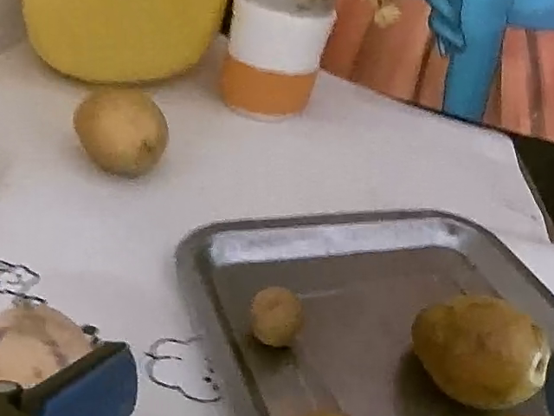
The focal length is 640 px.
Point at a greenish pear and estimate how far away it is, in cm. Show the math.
Pixel: (479, 353)
Edges: (433, 384), (529, 316)
Apparent size = √((529 − 433)² + (384 − 316)²) = 118 px
Real size ≈ 5.3 cm
Depth = focal length × real size / apparent size = 640 × 5.3 / 118 = 28.7 cm
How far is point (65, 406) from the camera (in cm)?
10.4
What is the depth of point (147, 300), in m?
0.306
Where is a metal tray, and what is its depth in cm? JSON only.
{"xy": [363, 260], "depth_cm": 37.9}
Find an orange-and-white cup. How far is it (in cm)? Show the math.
Pixel: (276, 61)
Edges: (229, 38), (321, 53)
Apparent size = √((321 − 229)² + (53 − 38)²) = 93 px
Real size ≈ 7.4 cm
Depth = focal length × real size / apparent size = 640 × 7.4 / 93 = 50.9 cm
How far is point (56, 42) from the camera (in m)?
0.449
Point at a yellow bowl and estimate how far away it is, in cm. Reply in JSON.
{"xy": [125, 26], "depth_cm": 43.9}
